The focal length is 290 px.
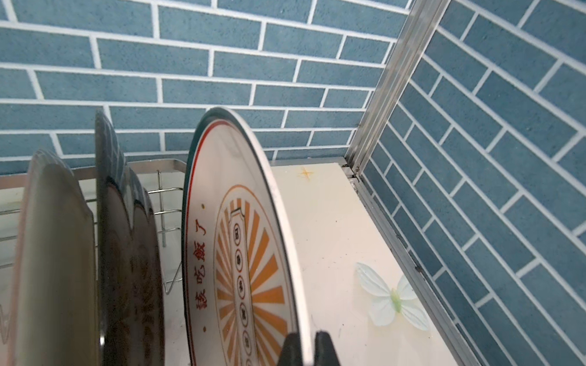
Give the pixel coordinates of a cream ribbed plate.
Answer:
[56,291]

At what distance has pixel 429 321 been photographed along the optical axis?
1.260 feet

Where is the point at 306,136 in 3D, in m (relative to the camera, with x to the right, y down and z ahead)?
(0.028, -0.079, 0.544)

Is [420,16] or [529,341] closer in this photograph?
[529,341]

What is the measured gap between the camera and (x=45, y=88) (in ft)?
1.140

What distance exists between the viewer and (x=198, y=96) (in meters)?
0.416

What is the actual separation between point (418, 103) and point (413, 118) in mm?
23

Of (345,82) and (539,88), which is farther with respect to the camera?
(345,82)

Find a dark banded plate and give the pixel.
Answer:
(128,268)

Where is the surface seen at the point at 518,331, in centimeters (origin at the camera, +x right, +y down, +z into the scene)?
(28.5, 17.4, 35.9)

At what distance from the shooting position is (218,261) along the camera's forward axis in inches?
7.16

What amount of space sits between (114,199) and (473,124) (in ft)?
1.395

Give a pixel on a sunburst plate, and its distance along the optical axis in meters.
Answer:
[241,268], 0.160 meters

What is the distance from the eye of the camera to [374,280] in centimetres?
40.7

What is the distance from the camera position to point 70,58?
0.335 meters

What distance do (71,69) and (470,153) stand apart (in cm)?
50.9

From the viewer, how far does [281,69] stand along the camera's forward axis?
1.413 feet

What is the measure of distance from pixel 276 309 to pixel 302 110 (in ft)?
1.332

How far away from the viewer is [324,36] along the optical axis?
419 millimetres

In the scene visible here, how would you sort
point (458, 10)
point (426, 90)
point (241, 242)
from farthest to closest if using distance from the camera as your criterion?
1. point (426, 90)
2. point (458, 10)
3. point (241, 242)
